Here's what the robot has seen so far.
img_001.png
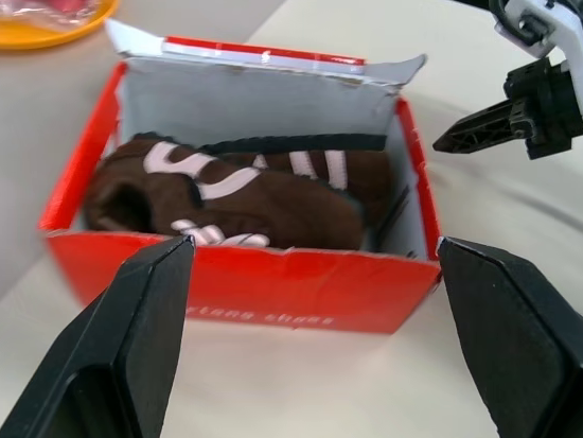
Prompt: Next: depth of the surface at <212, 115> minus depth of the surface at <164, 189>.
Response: about 2.5 inches

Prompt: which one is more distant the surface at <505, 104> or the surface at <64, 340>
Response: the surface at <505, 104>

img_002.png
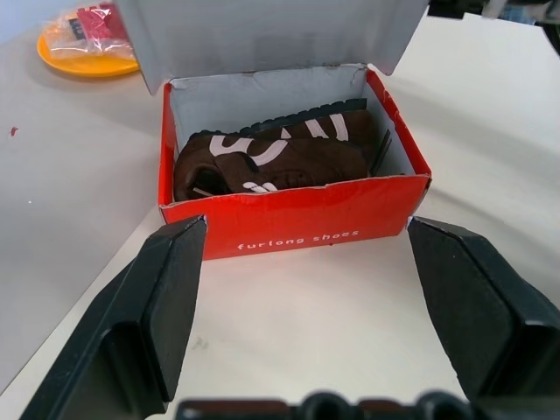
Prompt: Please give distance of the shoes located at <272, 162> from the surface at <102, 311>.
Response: about 9.1 inches

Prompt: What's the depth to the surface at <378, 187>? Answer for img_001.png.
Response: about 11.1 inches

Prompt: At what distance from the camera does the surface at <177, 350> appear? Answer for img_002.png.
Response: about 2.9 inches

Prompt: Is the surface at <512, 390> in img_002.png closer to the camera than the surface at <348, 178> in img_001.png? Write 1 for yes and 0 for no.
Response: 1

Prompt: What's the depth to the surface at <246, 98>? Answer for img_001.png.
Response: about 11.8 inches

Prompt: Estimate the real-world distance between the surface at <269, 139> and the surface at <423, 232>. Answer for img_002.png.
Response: about 8.9 inches

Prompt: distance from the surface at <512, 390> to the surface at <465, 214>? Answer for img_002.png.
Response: about 10.7 inches

